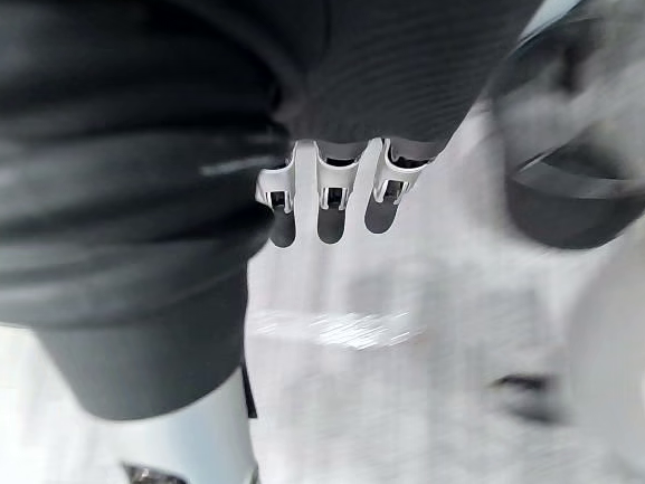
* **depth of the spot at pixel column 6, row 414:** 98.8 cm
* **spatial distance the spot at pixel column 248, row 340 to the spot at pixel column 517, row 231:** 54.2 cm
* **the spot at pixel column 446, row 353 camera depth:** 54.2 cm
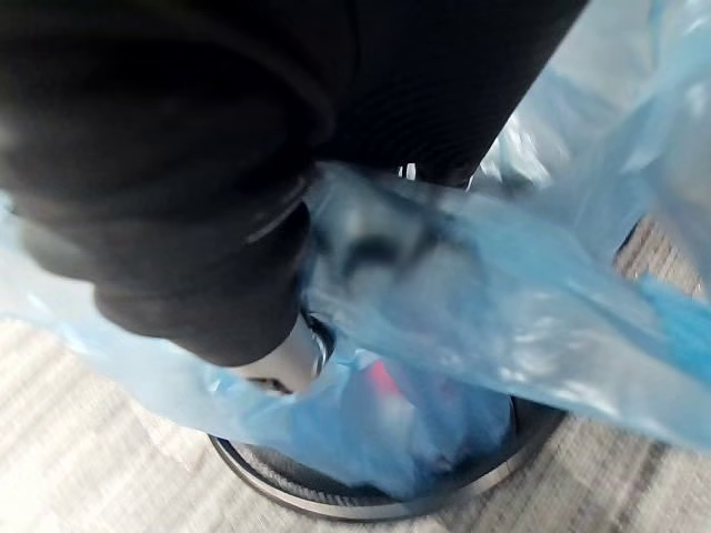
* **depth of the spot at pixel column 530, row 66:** 5.3 cm
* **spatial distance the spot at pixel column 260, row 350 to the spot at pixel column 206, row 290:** 2.9 cm
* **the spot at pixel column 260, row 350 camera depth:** 9.3 cm
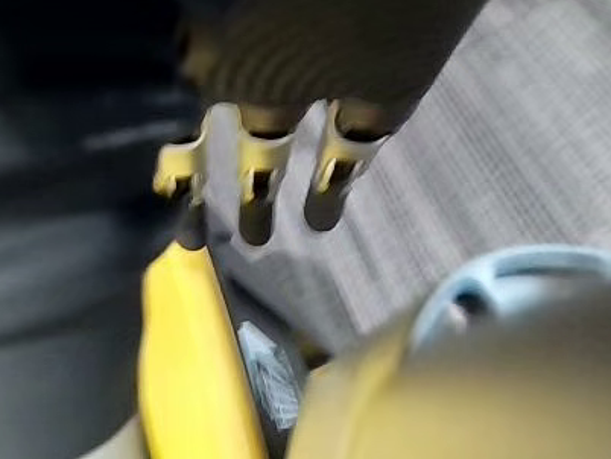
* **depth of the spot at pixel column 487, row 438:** 8.3 cm
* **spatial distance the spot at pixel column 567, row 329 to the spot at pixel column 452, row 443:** 2.8 cm
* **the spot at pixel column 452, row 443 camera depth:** 8.8 cm
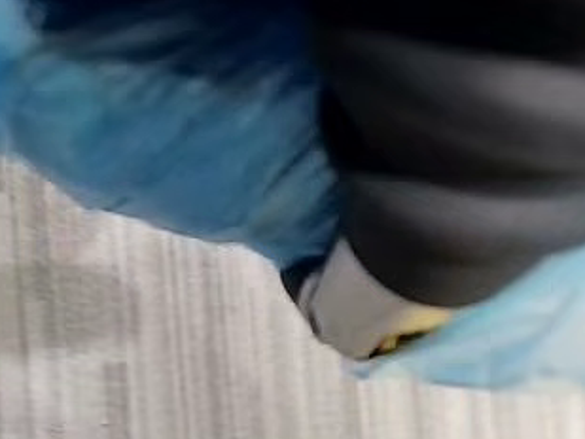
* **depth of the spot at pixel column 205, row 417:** 64.6 cm
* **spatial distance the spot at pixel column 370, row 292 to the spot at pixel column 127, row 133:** 4.9 cm
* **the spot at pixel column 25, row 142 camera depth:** 10.4 cm
